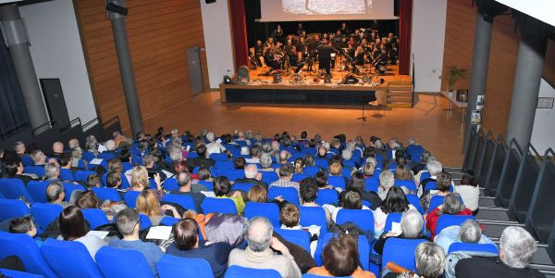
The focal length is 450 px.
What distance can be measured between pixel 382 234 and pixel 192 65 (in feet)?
45.9

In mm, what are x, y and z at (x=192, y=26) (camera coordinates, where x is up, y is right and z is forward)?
(4222, -3180, 16859)

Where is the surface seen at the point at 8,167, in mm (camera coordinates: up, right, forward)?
(-414, -3939, 6578)

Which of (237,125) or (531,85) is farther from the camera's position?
(237,125)

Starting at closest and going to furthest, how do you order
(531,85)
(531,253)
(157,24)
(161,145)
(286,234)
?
(531,253) < (286,234) < (531,85) < (161,145) < (157,24)

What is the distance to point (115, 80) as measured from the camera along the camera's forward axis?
43.7ft

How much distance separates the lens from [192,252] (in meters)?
3.77

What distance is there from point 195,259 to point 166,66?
42.9ft

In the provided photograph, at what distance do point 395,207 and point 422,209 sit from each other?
0.81m

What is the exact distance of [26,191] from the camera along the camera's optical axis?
20.6ft

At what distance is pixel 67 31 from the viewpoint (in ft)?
39.2

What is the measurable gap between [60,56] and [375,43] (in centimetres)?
1184

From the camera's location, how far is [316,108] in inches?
599

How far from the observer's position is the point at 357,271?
3396 millimetres

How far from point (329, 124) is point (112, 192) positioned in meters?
8.81

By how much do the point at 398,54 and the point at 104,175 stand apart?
46.4 ft

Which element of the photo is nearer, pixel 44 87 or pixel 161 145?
pixel 161 145

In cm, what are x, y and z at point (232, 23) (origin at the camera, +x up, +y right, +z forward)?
(445, -174, 1736)

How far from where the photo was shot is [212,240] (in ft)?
13.7

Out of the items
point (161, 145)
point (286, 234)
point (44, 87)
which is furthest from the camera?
point (44, 87)

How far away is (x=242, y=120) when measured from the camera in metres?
14.4

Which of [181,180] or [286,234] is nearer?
[286,234]

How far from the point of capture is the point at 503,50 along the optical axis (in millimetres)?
10875
